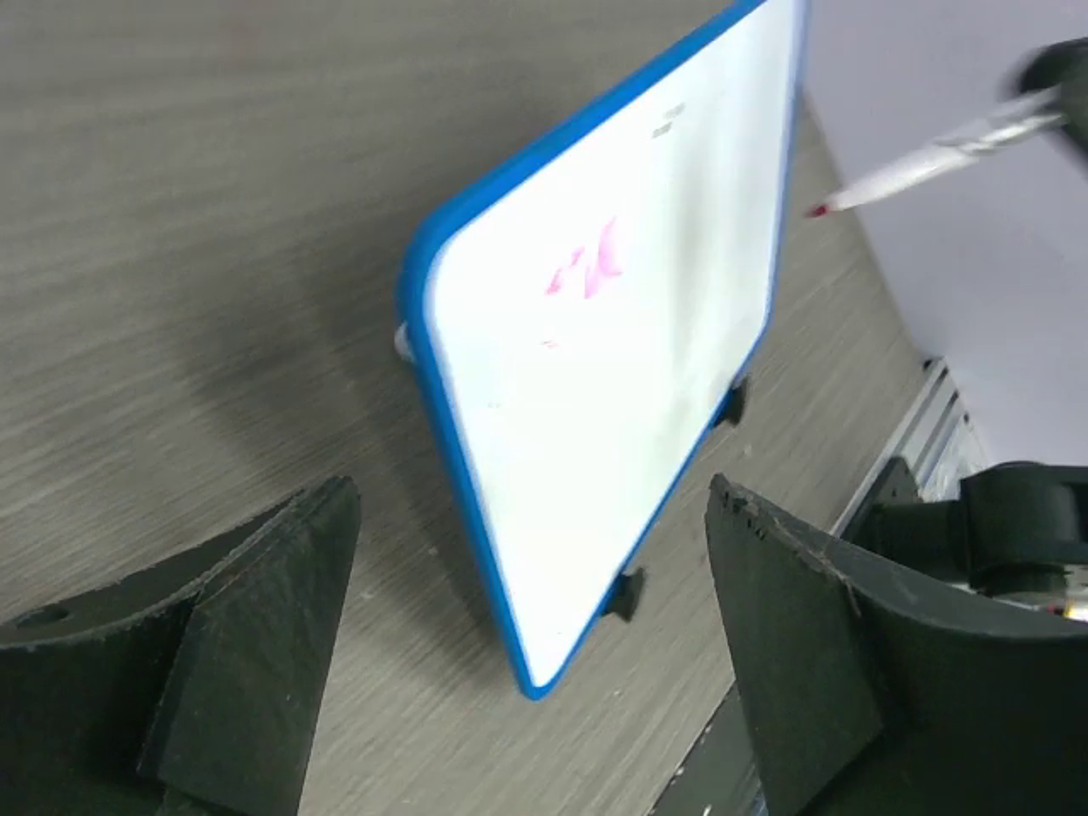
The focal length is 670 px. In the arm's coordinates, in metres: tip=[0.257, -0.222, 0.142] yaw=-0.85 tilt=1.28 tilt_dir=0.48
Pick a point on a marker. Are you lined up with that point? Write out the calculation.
Marker: at (1029, 114)
Going straight down, the gripper lands at: (309, 548)
Error right in the picture ≈ 0.093 m
Error up in the picture ≈ 0.095 m
Picture right, in the arm's axes = (cos(yaw), sin(yaw)) = (cos(-0.85), sin(-0.85)) = (0.660, -0.751)
Picture up, in the arm's axes = (-sin(yaw), cos(yaw)) = (0.751, 0.660)
Move = error right · picture right + error up · picture up = 0.093 · (0.660, -0.751) + 0.095 · (0.751, 0.660) = (0.133, -0.007) m
New position = tip + move = (0.257, -0.222) + (0.133, -0.007) = (0.390, -0.229) m
Length of the move = √(0.133² + (-0.007)²) = 0.133 m
Lined up (within 0.02 m)? 0.133 ≥ 0.02, so no
